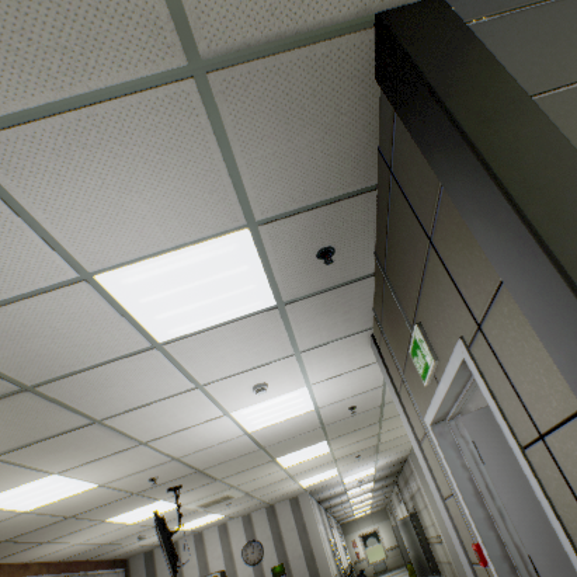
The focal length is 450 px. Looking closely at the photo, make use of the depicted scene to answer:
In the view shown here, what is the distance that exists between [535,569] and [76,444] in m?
4.24

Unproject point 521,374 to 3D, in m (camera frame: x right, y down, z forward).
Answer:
(0.89, 0.33, 1.62)

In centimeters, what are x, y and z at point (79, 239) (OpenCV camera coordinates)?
(-108, -25, 249)

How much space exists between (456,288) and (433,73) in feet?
2.94

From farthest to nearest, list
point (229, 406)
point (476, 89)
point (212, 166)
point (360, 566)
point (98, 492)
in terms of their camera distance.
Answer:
point (360, 566), point (98, 492), point (229, 406), point (212, 166), point (476, 89)

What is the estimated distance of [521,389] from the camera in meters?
1.66

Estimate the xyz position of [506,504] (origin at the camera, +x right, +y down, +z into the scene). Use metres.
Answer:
(1.53, 1.51, 2.95)

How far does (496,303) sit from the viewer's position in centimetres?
166

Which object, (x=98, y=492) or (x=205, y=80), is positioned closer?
(x=205, y=80)

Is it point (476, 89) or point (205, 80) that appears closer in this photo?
point (476, 89)

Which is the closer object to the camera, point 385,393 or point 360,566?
point 385,393

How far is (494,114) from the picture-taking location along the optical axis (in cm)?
150

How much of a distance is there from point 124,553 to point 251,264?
36.5 ft

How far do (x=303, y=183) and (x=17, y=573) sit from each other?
9.48m

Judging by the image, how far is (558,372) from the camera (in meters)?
1.37

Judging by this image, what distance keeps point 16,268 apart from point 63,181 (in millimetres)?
674

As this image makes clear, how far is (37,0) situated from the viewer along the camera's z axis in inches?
62.8

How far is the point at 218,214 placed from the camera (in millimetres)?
2599

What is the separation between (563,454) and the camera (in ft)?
4.88

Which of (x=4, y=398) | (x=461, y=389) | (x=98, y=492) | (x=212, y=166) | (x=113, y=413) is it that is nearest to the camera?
(x=212, y=166)

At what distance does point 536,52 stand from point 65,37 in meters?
1.73

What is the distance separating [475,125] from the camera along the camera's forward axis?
4.88 ft

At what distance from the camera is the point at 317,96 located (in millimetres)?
2143
